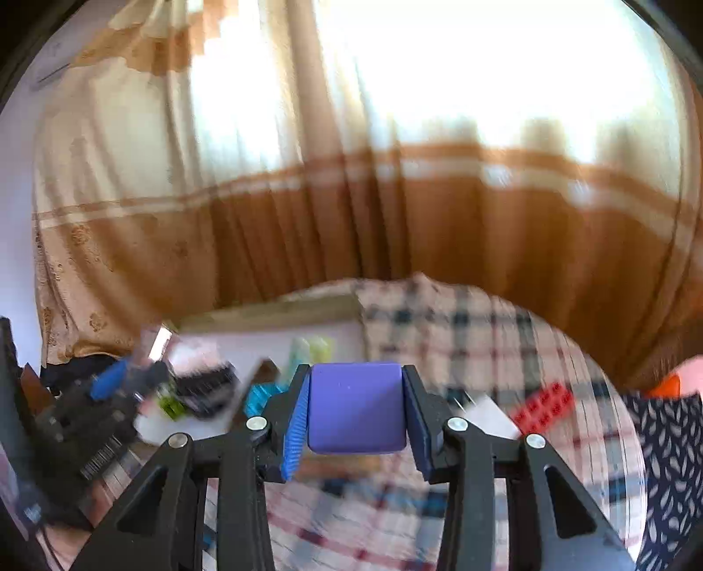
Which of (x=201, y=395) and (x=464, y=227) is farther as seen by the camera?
(x=464, y=227)

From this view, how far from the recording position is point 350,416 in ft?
0.310

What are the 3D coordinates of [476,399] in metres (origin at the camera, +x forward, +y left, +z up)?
(0.225, -0.115, -0.091)

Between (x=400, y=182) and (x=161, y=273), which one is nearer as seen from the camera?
(x=400, y=182)

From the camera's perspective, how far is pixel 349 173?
56.0 centimetres

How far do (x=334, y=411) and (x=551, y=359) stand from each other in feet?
0.832

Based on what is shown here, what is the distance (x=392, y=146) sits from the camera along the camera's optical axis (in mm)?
458

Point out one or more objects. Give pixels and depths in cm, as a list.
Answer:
- checked cloth (475, 334): 28.7 cm
- purple block (356, 409): 9.6 cm

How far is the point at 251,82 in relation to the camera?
0.572 metres

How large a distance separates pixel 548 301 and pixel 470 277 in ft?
0.555

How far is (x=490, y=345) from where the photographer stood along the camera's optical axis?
269mm

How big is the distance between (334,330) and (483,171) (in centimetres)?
33.8

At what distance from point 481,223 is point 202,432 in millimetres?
511

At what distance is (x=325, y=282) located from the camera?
32.75 inches

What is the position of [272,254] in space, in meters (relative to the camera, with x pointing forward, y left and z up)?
(0.960, 0.307, 0.184)

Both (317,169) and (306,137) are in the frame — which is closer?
(306,137)

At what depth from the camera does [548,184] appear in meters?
0.327

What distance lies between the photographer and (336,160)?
0.544m
